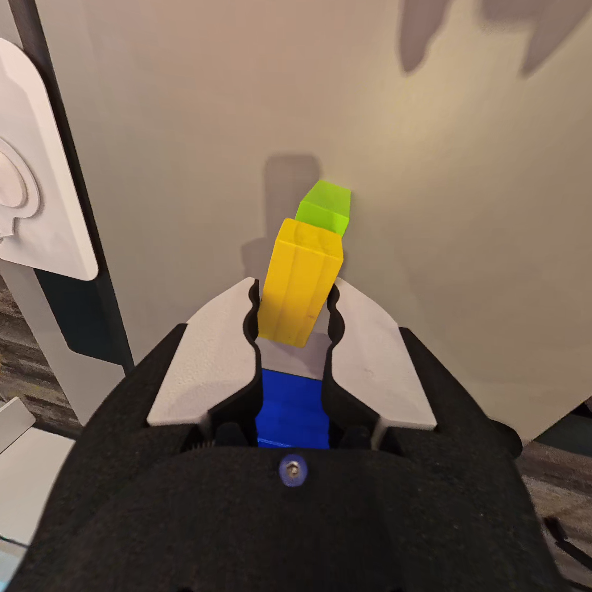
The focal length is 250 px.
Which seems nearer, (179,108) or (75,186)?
(179,108)

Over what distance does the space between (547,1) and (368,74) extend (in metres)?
0.10

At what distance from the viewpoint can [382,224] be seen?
22.4cm

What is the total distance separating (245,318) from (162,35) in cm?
23.5

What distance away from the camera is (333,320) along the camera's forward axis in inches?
4.03

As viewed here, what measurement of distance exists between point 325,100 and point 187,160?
130 mm

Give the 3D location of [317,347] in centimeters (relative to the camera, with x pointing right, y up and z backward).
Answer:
(2.7, -6.5, -31.4)

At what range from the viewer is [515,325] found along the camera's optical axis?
0.819ft

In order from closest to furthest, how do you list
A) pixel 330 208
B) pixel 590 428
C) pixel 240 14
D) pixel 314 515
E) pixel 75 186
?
pixel 314 515 < pixel 330 208 < pixel 240 14 < pixel 75 186 < pixel 590 428

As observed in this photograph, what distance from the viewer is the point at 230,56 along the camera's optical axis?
0.602 ft

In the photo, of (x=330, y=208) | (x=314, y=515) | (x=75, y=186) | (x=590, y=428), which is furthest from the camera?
(x=590, y=428)

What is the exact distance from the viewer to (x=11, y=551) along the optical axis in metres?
1.87

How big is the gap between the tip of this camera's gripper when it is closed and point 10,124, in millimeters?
324

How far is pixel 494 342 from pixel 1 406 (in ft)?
12.74

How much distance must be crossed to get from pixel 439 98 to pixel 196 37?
0.18 metres

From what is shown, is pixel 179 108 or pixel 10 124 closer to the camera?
pixel 179 108

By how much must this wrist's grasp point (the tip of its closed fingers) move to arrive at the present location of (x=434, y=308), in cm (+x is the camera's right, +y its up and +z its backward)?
(14.4, -2.1, -11.2)

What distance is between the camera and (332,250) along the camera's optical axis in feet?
0.36

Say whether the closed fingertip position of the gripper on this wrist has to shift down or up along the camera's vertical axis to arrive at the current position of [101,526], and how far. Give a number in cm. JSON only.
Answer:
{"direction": "down", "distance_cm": 4.6}

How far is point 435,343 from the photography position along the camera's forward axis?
0.914 ft

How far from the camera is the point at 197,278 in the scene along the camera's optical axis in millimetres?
293

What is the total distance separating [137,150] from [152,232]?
78mm

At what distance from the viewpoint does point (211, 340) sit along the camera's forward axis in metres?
0.09

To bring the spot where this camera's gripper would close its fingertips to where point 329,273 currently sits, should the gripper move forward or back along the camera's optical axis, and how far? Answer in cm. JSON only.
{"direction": "back", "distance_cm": 3.3}

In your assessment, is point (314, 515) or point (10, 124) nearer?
point (314, 515)

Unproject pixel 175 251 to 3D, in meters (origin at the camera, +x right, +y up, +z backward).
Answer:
(-0.136, 0.050, -0.279)

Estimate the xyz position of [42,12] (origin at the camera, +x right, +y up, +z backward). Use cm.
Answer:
(-19.4, 21.7, -19.0)
